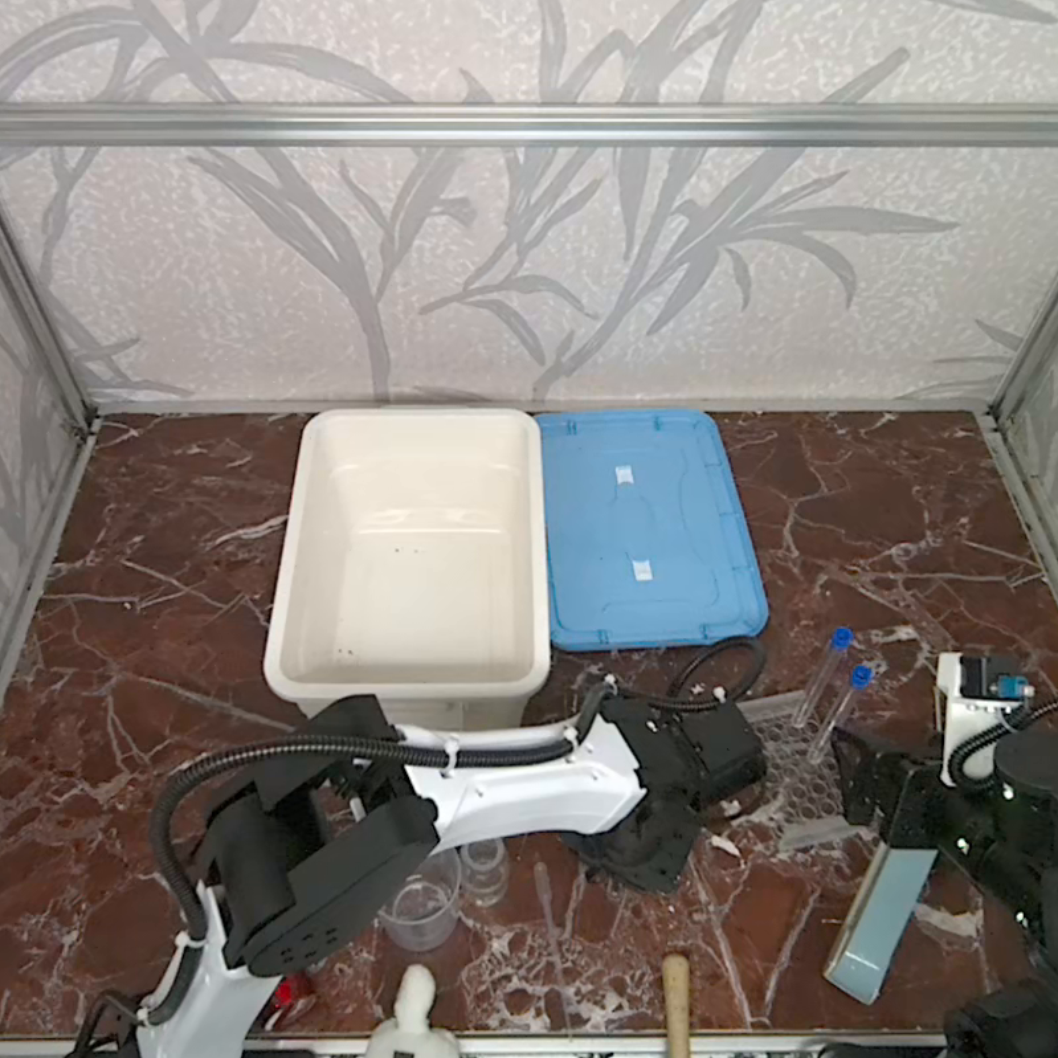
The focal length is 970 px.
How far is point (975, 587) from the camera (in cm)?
107.1
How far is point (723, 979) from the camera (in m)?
0.81
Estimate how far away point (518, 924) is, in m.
0.84
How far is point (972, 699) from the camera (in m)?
0.66
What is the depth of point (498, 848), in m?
0.81
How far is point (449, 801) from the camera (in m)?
0.51
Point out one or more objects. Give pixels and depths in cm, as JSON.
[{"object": "blue plastic bin lid", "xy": [672, 562], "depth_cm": 108.0}]
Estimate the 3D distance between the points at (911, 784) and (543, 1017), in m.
0.36
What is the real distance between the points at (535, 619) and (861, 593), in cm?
43.1
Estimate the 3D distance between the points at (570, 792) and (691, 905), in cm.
35.2
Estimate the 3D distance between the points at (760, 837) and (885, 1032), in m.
0.17
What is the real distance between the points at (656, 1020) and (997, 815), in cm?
35.6
